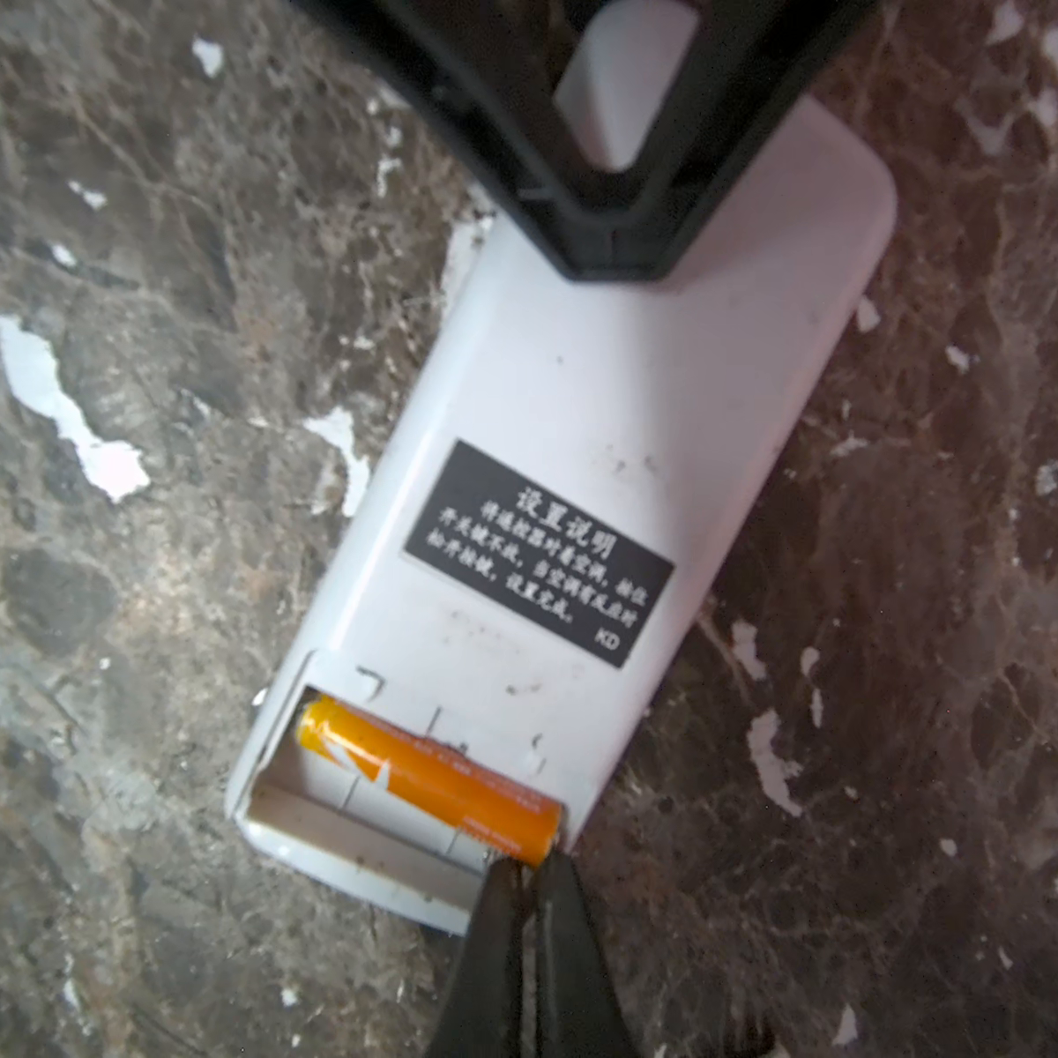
1. How long is the battery at x=408, y=765 from one end to the other?
A) 4.2 cm
B) 2.5 cm
A) 4.2 cm
2. How long is it, the label at x=502, y=534?
A) 1.8 cm
B) 3.6 cm
B) 3.6 cm
3. What's the straight distance from the label at x=502, y=534 over to the battery at x=408, y=765?
A) 3.5 cm
B) 1.7 cm
C) 7.3 cm
D) 0.8 cm
A) 3.5 cm
